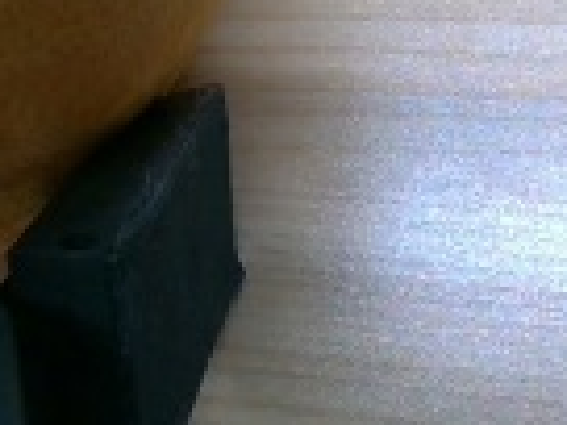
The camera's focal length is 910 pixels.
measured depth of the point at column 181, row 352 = 80 mm
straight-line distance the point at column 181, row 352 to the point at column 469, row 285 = 40 mm
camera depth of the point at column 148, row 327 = 73 mm
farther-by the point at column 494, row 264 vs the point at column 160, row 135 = 25 mm
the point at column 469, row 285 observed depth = 106 mm
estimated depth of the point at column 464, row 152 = 113 mm
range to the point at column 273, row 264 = 110 mm
